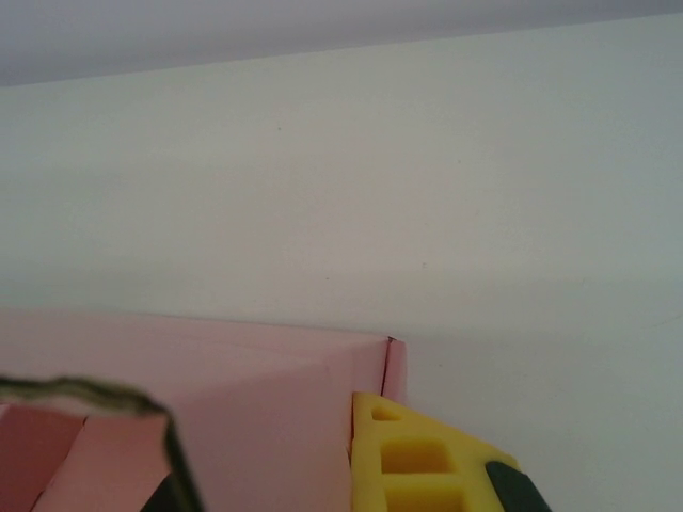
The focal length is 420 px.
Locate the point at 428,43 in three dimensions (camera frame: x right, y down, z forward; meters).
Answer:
(0.091, -0.228, 0.445)

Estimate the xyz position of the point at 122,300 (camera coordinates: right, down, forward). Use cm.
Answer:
(-13.3, 2.7, 24.9)

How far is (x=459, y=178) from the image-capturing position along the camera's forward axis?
27.9cm

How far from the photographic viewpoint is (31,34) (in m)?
0.55

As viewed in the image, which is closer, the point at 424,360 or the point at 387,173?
the point at 424,360

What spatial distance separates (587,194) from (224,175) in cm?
25.4

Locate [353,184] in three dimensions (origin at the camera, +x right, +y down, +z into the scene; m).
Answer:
(0.007, -0.050, 0.293)

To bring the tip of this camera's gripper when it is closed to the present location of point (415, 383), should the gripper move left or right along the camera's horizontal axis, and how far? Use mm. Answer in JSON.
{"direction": "right", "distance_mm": 31}

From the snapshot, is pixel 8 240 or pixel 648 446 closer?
pixel 648 446

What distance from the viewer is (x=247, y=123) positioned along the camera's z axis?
38.2cm

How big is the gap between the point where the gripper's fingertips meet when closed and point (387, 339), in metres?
0.11

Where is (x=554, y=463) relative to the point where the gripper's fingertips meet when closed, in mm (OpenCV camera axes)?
(78, 42, 61)

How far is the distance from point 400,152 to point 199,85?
275 millimetres

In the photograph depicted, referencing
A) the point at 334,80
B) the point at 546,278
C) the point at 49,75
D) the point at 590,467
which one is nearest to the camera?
the point at 590,467

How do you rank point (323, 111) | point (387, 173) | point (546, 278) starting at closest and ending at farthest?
point (546, 278) → point (387, 173) → point (323, 111)

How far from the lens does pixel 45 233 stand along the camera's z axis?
311 mm

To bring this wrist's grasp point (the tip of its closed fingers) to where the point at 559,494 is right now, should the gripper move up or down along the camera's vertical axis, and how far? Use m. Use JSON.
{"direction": "down", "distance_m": 0.050}

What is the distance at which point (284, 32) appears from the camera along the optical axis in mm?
501

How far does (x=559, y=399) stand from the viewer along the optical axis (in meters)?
0.17

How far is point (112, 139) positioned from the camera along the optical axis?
40.2 cm

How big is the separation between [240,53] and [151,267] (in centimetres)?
36.1

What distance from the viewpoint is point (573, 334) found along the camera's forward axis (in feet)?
0.62

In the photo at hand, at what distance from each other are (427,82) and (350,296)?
25.0 cm

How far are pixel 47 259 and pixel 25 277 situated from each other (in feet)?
0.06

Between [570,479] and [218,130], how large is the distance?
14.22 inches

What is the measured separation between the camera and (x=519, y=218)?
0.805ft

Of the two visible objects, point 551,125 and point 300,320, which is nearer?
point 300,320
